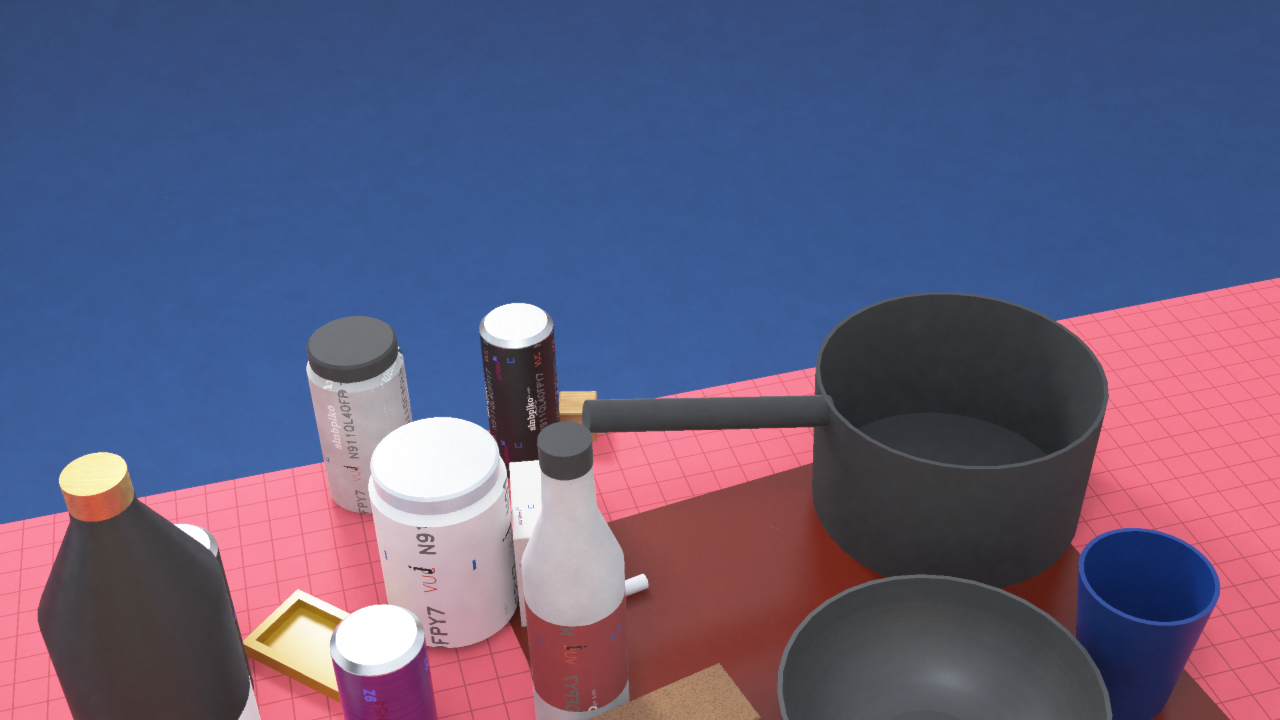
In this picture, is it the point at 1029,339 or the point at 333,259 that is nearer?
the point at 1029,339

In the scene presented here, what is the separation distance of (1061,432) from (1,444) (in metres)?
1.886

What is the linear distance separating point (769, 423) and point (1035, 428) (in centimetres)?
25.1

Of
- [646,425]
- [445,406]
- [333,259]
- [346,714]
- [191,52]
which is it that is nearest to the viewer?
[346,714]

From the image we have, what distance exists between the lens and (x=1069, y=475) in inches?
40.02

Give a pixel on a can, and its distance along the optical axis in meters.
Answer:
(519, 378), 1.091 meters

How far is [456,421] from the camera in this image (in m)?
0.999

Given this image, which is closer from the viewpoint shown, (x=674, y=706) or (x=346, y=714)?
(x=346, y=714)

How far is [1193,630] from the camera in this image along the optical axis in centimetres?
90.2

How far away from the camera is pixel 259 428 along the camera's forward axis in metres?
2.480

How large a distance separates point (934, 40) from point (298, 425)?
1.848 meters

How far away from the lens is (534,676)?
0.932 meters

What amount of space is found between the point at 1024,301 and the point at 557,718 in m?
1.954

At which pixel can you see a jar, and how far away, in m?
(445, 529), 0.951 m

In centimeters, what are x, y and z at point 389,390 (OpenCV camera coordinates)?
(-17.5, 2.1, 107.0)

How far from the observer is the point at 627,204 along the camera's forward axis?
3.008m

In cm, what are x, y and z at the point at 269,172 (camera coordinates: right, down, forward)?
(-76.0, -38.4, 313.7)

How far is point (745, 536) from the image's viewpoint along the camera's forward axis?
3.617 ft

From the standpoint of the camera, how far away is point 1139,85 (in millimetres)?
3361
